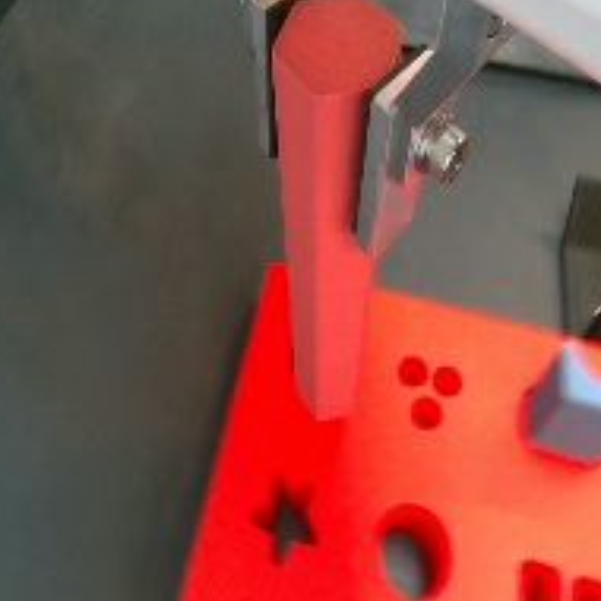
The spot at (93, 308) has a depth from the camera of 26.3 cm.
The spot at (558, 289) is at a depth of 36.8 cm.
Judging by eye, the spot at (11, 68) is 24.9 cm from the camera.
The spot at (99, 365) has a depth from the camera of 26.2 cm.
The spot at (162, 99) sits 31.3 cm from the camera.
The depth offset of the spot at (23, 434) relative to the spot at (321, 33) is 11.2 cm.
